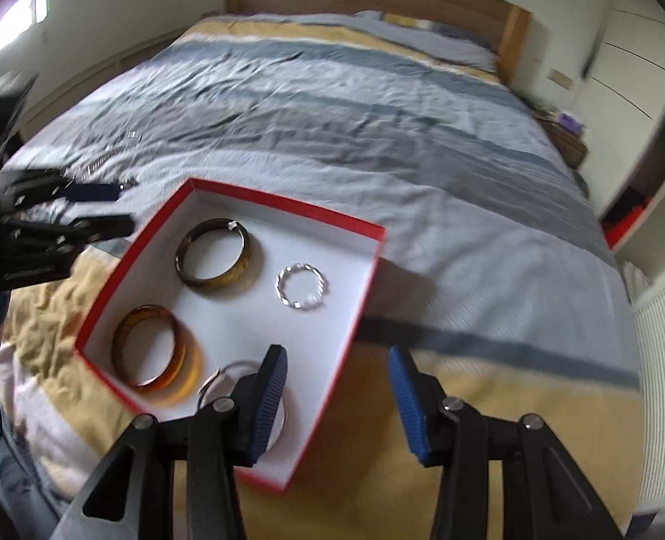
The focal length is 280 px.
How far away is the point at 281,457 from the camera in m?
0.158

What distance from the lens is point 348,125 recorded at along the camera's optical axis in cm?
40.7

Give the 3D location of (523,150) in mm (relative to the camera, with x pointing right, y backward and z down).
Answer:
(402, -453, -257)

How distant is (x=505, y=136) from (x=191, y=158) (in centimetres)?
61.2

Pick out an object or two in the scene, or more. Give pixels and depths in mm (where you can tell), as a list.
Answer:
- dark brown bangle [214,263]
- amber bangle [152,347]
- twisted silver bracelet [302,286]
- red-rimmed box [269,203]: 245 mm
- thin silver bangle [219,377]

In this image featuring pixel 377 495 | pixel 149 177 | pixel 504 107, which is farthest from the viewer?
pixel 504 107

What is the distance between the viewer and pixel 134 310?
0.200 m

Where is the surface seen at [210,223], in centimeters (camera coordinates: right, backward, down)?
(-11.9, -25.5, -4.6)

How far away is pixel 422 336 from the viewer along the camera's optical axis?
20.6 cm

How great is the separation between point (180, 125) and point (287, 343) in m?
0.433

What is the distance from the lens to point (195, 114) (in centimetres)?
42.4

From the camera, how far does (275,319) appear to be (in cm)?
21.5

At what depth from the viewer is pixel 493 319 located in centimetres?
21.4

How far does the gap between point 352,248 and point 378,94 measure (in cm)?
45.7

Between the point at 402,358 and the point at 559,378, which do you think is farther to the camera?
the point at 559,378

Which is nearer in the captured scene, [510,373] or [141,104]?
[510,373]

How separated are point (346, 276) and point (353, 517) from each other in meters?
0.190

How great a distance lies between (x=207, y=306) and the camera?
21.8cm
